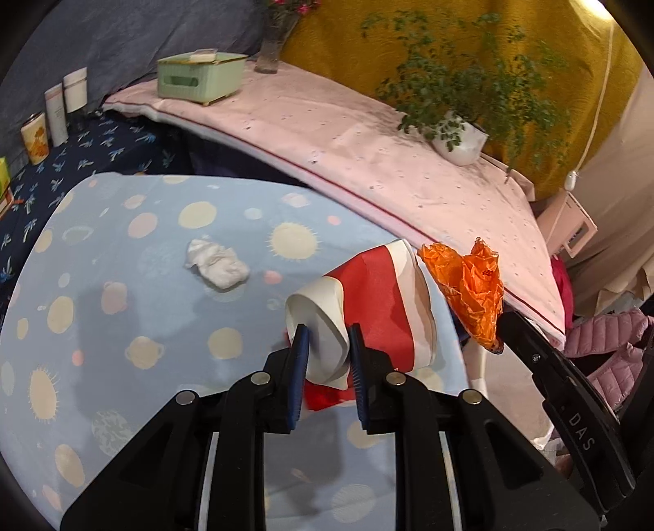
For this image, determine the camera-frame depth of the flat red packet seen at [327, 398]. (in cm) 21.3 centimetres
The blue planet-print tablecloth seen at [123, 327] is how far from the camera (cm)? 19.2 centimetres
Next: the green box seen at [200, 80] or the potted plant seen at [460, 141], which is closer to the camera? The green box
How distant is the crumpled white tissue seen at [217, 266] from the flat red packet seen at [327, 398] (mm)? 170 millimetres
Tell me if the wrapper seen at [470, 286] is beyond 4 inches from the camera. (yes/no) Yes
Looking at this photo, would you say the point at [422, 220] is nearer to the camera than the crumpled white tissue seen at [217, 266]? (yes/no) No
